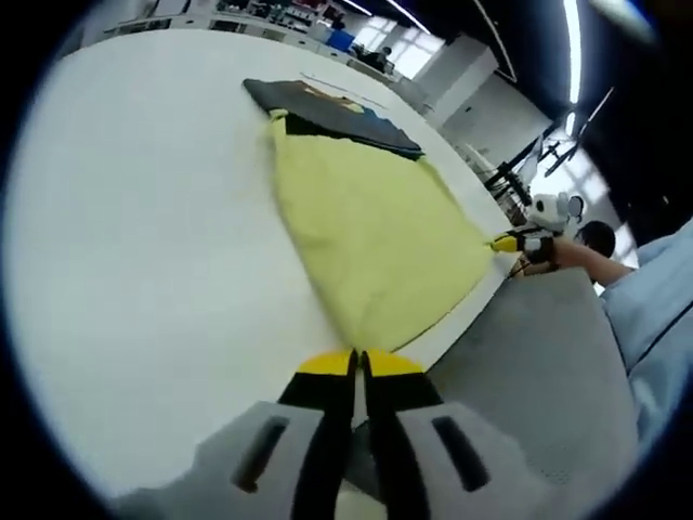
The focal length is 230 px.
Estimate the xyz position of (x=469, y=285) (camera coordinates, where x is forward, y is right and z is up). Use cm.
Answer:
(25.9, 14.0, -4.0)

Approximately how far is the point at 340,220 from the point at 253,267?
0.084 m

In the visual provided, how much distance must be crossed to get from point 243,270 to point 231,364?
0.054m

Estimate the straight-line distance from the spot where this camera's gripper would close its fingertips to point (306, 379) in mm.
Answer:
46

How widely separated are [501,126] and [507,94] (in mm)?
836

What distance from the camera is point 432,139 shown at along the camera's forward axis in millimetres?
686

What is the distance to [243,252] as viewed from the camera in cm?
12.5

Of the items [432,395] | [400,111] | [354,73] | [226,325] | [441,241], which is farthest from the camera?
[354,73]

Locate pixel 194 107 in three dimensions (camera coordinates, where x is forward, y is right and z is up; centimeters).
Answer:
(16.1, -17.7, 15.9)

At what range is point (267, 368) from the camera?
0.099 meters

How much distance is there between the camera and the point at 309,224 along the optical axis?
6.44 inches

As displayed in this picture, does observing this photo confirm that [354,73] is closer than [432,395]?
No

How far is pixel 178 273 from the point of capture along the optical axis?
0.095m

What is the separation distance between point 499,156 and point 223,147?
504.1 centimetres

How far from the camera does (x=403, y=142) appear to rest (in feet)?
1.268

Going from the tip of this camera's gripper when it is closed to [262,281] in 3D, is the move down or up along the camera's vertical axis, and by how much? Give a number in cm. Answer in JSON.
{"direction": "up", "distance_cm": 3.5}

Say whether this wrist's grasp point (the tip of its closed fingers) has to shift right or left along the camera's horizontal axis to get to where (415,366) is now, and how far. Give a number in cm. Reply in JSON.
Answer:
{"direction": "right", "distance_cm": 2.9}

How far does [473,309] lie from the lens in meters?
0.239

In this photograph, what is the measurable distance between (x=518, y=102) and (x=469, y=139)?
1.538 meters

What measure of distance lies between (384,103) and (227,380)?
791 millimetres

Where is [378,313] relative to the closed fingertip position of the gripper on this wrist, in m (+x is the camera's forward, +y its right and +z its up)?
(0.033, 0.018, 0.008)

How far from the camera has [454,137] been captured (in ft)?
14.121

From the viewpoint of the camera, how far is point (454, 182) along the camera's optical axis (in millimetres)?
493

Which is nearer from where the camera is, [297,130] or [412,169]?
[297,130]

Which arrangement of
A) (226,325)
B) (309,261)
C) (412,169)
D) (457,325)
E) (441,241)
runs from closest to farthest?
(226,325) < (309,261) < (457,325) < (441,241) < (412,169)

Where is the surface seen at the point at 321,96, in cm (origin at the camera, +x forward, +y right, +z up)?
(31.3, -6.0, 26.2)

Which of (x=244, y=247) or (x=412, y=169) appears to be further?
(x=412, y=169)
